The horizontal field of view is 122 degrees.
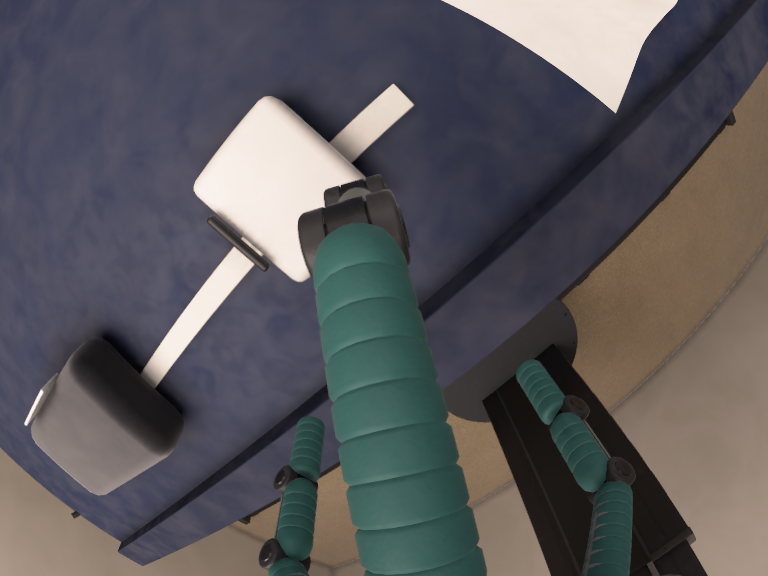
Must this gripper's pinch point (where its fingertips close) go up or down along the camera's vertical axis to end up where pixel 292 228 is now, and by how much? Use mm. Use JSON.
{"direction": "up", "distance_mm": 66}

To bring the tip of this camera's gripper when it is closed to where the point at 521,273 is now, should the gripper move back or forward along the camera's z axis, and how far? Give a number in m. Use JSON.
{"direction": "forward", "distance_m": 0.066}

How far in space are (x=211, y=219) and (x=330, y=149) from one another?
0.084 metres

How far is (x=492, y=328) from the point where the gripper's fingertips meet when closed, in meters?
0.108

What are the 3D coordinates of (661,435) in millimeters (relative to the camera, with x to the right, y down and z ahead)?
(1161, 617, 1100)

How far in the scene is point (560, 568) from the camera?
46.0 cm

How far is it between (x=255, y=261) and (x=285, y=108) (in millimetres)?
95

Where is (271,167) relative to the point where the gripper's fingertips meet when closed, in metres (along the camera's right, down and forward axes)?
(-0.076, -0.100, 0.024)

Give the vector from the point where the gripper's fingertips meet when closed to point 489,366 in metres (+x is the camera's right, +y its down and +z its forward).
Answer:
(0.268, 0.178, 0.733)

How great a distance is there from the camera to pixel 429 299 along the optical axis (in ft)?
0.874

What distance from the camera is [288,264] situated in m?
0.222

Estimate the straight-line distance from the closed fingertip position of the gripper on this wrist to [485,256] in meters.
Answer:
0.110

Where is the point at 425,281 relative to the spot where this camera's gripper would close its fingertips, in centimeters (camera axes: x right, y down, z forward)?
(2.1, -3.4, 9.1)

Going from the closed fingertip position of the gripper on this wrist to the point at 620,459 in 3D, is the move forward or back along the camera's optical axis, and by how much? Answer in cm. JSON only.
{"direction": "back", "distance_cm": 6.1}

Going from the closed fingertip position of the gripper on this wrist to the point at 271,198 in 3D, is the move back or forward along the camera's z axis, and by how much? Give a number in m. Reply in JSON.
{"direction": "forward", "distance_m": 0.031}

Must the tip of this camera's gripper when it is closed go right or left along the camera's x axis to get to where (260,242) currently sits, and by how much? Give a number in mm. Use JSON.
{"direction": "left", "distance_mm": 87}

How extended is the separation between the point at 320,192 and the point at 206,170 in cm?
7.4

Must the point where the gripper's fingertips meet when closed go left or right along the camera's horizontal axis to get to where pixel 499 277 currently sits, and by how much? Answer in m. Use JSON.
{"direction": "right", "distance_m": 0.070}

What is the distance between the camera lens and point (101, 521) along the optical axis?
41.7 cm

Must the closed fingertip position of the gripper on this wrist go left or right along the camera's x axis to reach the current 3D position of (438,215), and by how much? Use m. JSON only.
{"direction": "right", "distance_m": 0.028}
